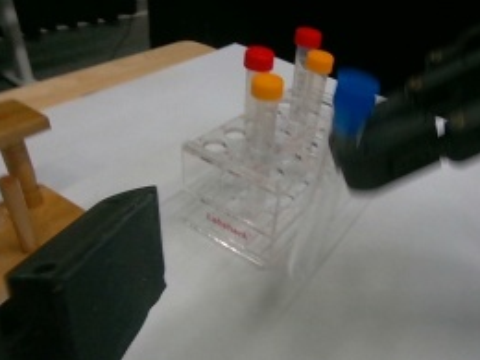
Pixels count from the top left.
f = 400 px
Operator: Tell me the actual length of the blue cap at pixel (x=357, y=87).
(1) 72 millimetres (2) 121 millimetres (3) 26 millimetres (4) 43 millimetres
Robot: (3) 26 millimetres
Operator: Would you mind estimating how wide the blue cap at pixel (x=357, y=87) is? (Unit: mm)
Robot: 15 millimetres
